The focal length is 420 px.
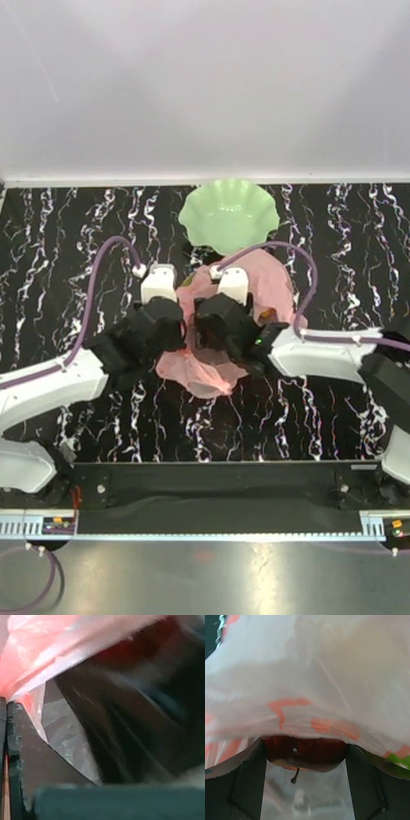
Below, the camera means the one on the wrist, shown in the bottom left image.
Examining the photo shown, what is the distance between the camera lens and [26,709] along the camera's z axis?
0.486 feet

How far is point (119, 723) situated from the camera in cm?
16.1

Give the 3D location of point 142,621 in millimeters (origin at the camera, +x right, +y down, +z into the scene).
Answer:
(15, -37, 161)

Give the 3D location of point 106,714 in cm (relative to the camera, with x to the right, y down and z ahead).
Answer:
(0.1, -0.1, 17.0)

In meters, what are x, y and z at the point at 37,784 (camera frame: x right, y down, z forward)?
(-0.012, 0.013, 0.080)

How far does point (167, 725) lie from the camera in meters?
0.12

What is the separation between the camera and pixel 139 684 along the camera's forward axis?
0.13 metres

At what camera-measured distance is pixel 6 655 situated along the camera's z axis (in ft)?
0.50

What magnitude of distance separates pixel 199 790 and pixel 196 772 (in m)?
0.08

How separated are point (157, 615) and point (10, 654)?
0.06 m

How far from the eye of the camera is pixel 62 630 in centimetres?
15.2

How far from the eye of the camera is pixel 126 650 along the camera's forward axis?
0.17 metres

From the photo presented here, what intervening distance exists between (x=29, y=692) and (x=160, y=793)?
11.5cm

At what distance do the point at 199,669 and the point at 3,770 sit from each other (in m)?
0.05

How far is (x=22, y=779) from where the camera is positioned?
82 mm

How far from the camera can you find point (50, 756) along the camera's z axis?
98 mm
